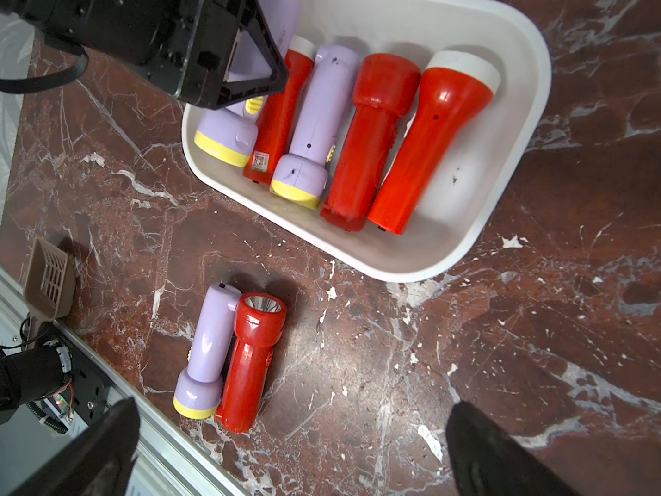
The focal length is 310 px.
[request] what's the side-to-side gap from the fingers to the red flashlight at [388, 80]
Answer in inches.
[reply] Probably 2.7 inches to the right.
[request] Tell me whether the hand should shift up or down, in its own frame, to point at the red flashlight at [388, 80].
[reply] For pointing at the red flashlight at [388, 80], the required vertical shift in the tool frame is up.
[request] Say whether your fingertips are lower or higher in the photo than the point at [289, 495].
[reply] The fingertips are higher in the photo.
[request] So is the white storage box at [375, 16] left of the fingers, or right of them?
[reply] Right.
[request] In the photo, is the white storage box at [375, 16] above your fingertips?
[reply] Yes.
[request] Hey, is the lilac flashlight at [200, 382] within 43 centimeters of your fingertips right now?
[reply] yes
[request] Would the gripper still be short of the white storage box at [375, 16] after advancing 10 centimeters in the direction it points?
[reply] yes
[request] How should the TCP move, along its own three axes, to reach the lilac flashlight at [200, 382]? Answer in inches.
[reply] Move 3.5 inches to the left, 6.7 inches down and 6.0 inches forward.
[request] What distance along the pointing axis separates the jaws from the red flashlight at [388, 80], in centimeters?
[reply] About 18.2 centimeters along the axis.
